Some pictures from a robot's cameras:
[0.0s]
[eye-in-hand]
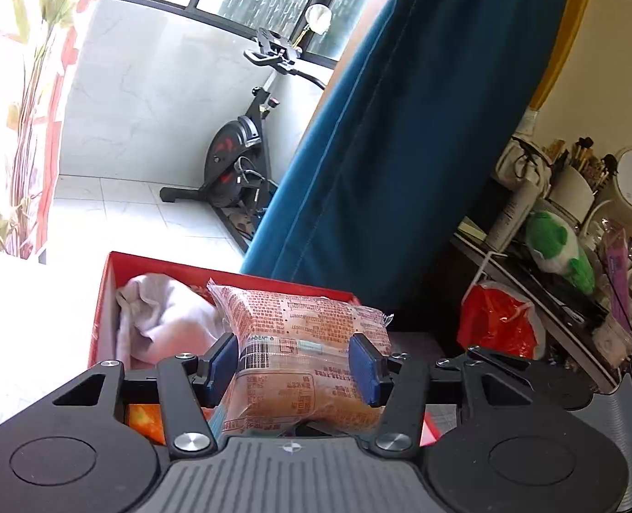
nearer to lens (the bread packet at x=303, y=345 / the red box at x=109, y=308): the bread packet
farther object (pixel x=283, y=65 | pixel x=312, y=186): pixel x=283, y=65
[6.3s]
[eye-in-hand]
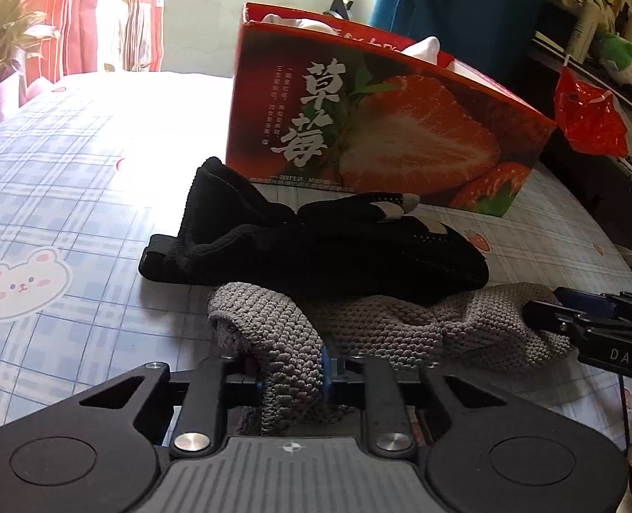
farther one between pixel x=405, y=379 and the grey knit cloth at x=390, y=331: the grey knit cloth at x=390, y=331
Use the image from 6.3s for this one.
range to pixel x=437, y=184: 30 cm
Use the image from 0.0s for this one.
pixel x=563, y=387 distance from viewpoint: 15 cm
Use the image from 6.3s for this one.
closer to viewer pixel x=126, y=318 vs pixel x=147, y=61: pixel x=126, y=318
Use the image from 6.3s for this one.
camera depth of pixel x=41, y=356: 13 cm
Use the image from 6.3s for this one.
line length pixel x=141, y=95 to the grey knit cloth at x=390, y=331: 42 cm
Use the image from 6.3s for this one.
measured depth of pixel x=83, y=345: 14 cm
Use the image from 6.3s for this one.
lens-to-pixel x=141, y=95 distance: 37 cm
